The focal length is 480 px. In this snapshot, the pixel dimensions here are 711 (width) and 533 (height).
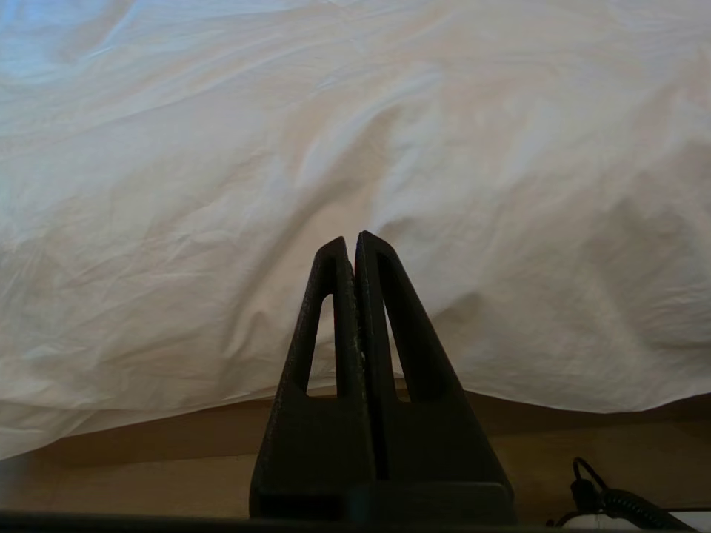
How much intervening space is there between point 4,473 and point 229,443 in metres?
0.402

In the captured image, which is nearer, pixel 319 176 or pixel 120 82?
pixel 319 176

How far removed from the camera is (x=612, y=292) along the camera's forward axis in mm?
410

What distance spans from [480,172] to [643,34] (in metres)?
0.297

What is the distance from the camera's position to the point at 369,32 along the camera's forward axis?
1.697 feet

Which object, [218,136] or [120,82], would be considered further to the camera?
[120,82]

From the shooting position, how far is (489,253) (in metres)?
0.372

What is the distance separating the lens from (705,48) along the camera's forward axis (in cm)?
46.3

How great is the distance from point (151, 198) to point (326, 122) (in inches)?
5.95

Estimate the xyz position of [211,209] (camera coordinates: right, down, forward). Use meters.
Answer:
(-0.111, -0.044, 0.367)

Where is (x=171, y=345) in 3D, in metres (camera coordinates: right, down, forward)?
(-0.150, 0.064, 0.383)

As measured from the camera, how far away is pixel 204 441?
2.555 ft

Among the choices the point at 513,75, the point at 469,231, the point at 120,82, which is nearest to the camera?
the point at 469,231

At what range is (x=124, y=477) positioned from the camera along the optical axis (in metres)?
0.771

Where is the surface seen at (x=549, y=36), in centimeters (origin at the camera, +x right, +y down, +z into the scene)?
(19.6, -23.4, 51.4)

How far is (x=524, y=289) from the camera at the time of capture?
0.384 m

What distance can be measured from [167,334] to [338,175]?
0.611ft

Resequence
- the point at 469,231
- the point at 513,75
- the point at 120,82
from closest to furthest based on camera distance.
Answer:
the point at 469,231, the point at 513,75, the point at 120,82

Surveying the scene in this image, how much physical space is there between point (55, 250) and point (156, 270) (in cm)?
8.2

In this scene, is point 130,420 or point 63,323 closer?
point 63,323

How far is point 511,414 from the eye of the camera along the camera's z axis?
82.7cm

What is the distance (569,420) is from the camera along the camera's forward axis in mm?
836

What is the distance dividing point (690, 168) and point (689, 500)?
62.9 cm
